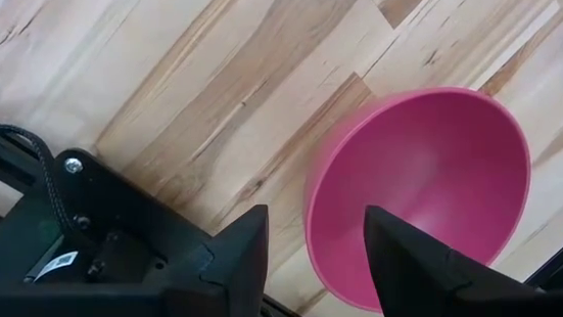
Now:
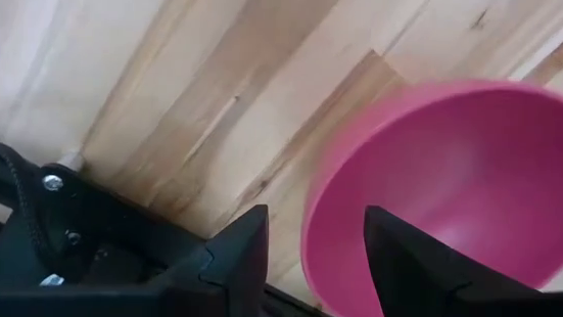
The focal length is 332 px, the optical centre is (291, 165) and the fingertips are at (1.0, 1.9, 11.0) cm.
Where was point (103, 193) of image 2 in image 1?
[119, 179]
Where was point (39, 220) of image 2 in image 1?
[59, 198]
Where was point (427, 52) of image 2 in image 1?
[395, 78]
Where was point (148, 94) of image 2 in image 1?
[168, 94]
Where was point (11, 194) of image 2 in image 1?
[23, 179]
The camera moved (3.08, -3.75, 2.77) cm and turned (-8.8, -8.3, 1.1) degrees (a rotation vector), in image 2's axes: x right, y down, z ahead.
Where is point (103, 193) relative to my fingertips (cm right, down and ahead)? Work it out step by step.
Same point in image 1: (119, 179)
Lens distortion: small
Corrected for the turn = (119, 179) rotated by (8.8, 8.3, -1.1) degrees = (175, 131)
Disparity in x = 175 − 103 = 72 px
Pixels from centre = 175 − 291 = -116 px
Depth = (focal length × move right − pixels from centre × move ahead) ÷ disparity = (332 × 3.08 − (-116) × 2.77) ÷ 72 = (1022.56 − (-321.32)) ÷ 72 = 1343.88 ÷ 72 = 18.7 cm
Right of the camera = (x − centre x) × depth ÷ focal length = (103 − 291) × 18.7 ÷ 332 = -10.6 cm
Down from the camera = (y − centre y) × depth ÷ focal length = (193 − 165) × 18.7 ÷ 332 = 1.6 cm
From the fingertips = (right, down, depth) − fingertips = (-10.6, 1.6, 18.7) − (1.0, 1.9, 11.0) = (-11.6, -0.3, 7.7) cm
Would the fingertips close on that exact spot? no
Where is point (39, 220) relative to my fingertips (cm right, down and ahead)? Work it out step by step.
Same point in image 1: (59, 198)
Lens distortion: small
Corrected for the turn = (59, 198) rotated by (8.8, 8.3, -1.1) degrees = (125, 150)
Disparity in x = 125 − 39 = 86 px
Pixels from centre = 125 − 291 = -166 px
Depth = (focal length × move right − pixels from centre × move ahead) ÷ disparity = (332 × 3.08 − (-166) × 2.77) ÷ 86 = (1022.56 − (-459.82)) ÷ 86 = 1482.38 ÷ 86 = 17.2 cm
Right of the camera ≈ -13.2 cm
Down from the camera ≈ 2.9 cm
From the fingertips = (right, down, depth) − fingertips = (-13.2, 2.9, 17.2) − (1.0, 1.9, 11.0) = (-14.2, 1.0, 6.2) cm
Would the fingertips close on that exact spot? no
